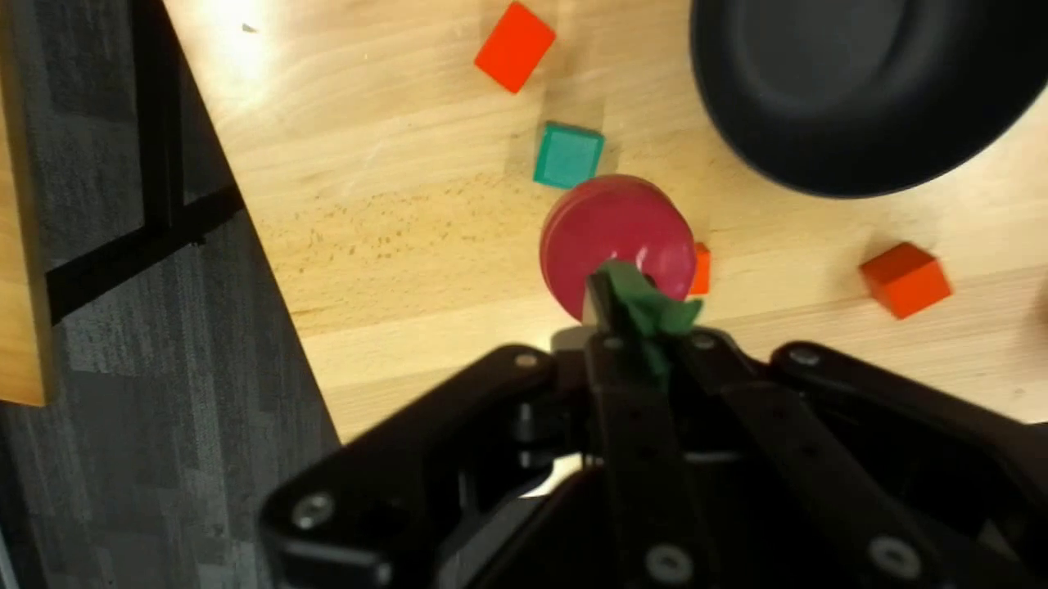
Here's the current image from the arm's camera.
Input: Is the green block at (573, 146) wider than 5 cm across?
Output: no
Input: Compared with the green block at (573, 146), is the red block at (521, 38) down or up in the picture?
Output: up
